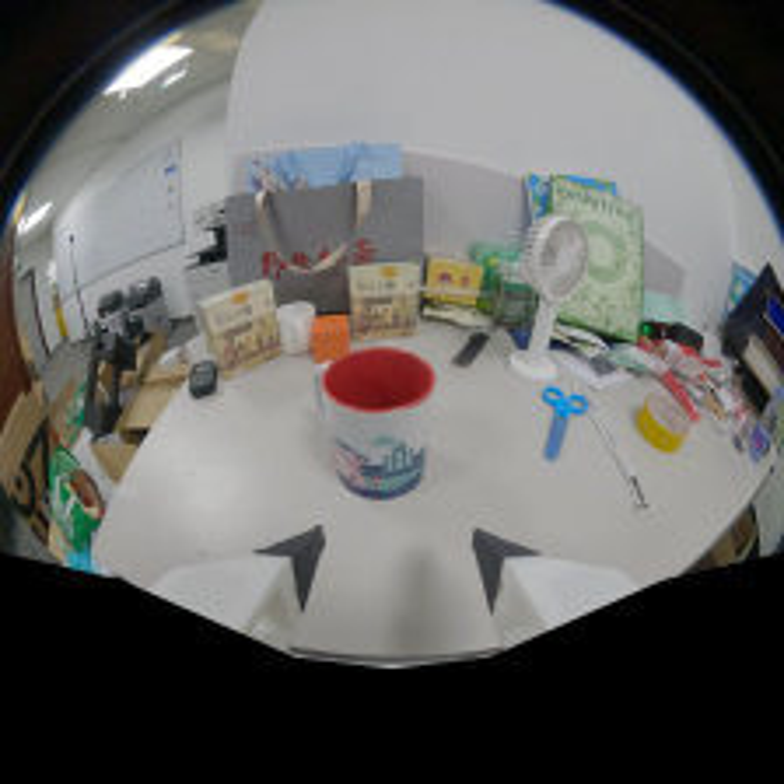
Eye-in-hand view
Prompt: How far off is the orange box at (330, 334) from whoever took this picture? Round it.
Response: 0.38 meters

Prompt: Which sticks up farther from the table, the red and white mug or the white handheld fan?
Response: the white handheld fan

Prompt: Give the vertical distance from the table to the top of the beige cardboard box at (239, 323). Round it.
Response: 0.11 meters

